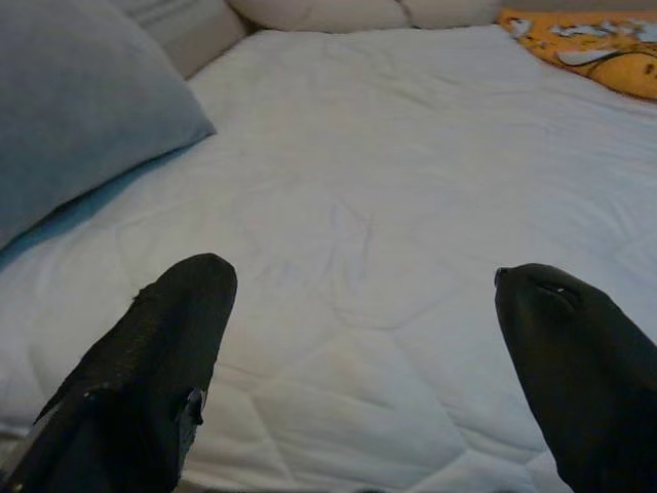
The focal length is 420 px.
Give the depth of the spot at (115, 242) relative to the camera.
41.6 cm

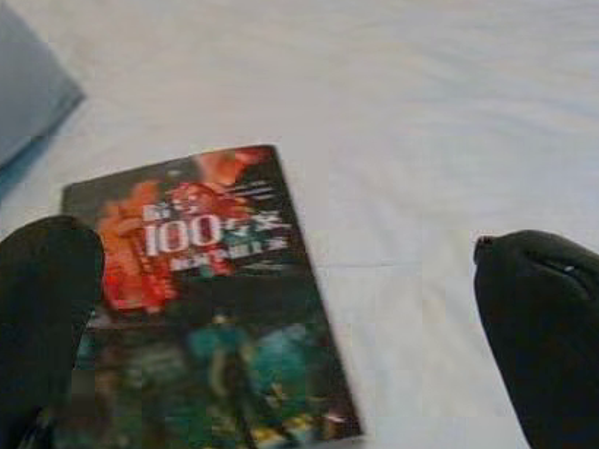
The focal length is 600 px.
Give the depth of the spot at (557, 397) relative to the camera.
8.2 cm

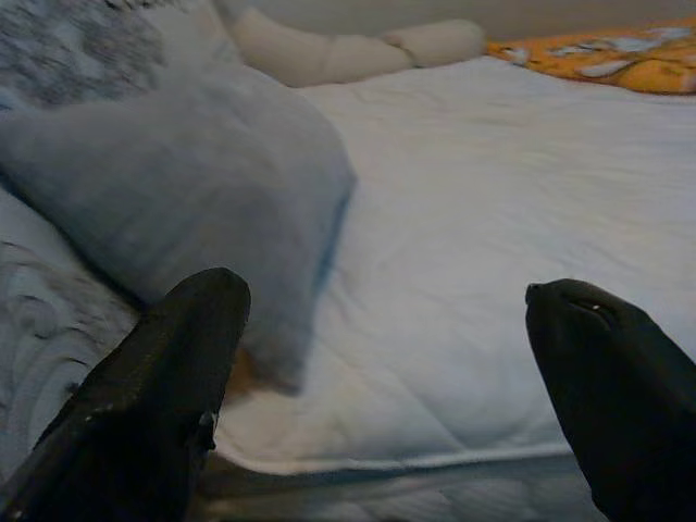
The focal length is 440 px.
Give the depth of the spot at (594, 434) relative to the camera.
7.6 cm

